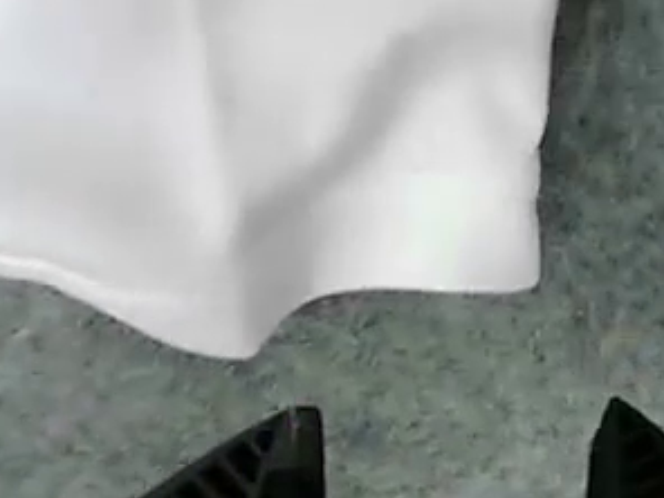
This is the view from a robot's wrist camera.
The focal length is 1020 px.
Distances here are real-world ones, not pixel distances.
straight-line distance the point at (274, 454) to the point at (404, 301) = 5 cm
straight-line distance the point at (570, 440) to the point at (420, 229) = 5 cm
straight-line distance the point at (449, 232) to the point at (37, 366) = 7 cm
